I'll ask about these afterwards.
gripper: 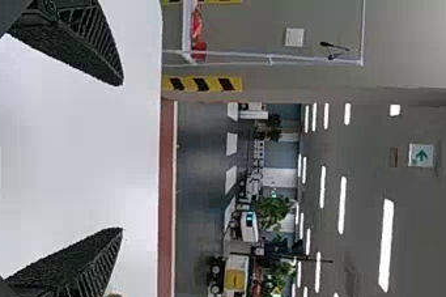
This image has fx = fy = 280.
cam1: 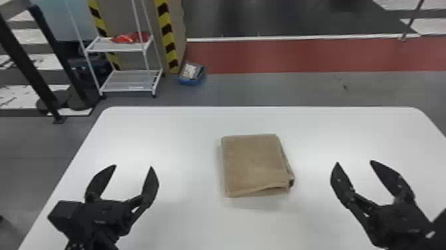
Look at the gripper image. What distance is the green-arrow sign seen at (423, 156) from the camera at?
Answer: around 2.79 m
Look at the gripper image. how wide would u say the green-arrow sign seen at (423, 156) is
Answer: around 0.24 m
